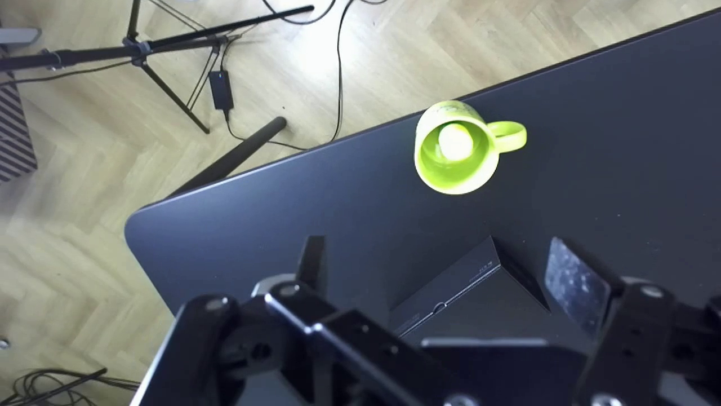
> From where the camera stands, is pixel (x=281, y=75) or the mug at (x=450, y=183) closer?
The nearer one is the mug at (x=450, y=183).
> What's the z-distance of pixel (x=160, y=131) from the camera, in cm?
Close to 140.6 cm.
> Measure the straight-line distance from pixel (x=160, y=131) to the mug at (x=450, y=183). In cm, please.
125.1 cm
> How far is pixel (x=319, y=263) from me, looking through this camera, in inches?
Looks like 5.2 in.
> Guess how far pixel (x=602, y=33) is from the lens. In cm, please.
That's 111.0 cm.
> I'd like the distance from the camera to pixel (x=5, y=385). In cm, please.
It's about 210.5 cm away.
